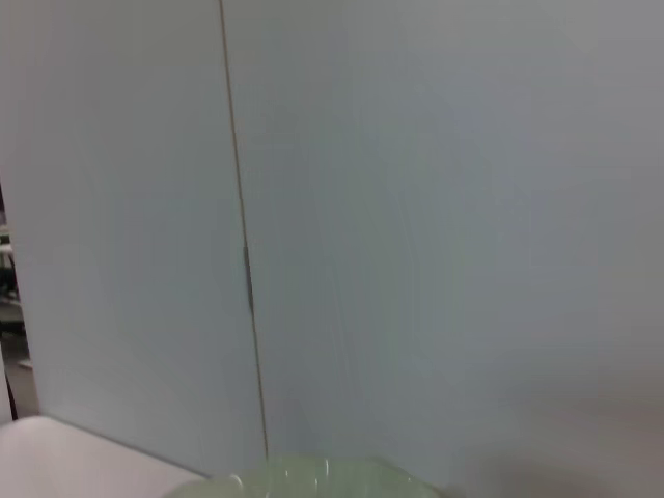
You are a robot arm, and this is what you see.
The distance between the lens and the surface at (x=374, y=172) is 16.0 in.
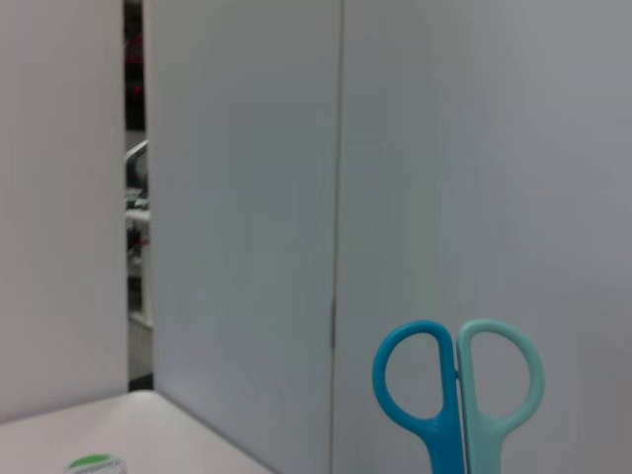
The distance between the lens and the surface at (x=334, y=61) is 20.9 in.
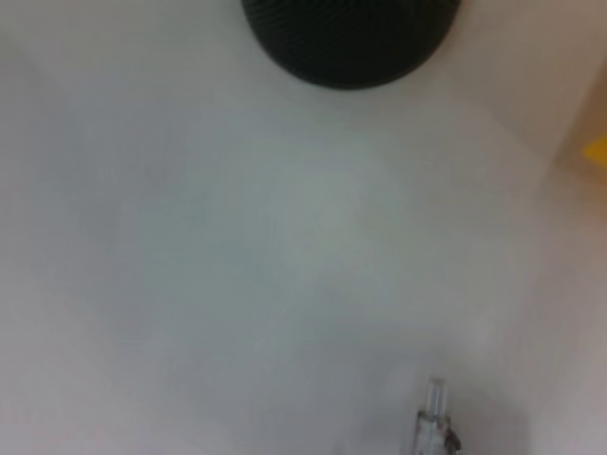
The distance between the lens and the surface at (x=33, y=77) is 8.6 in.
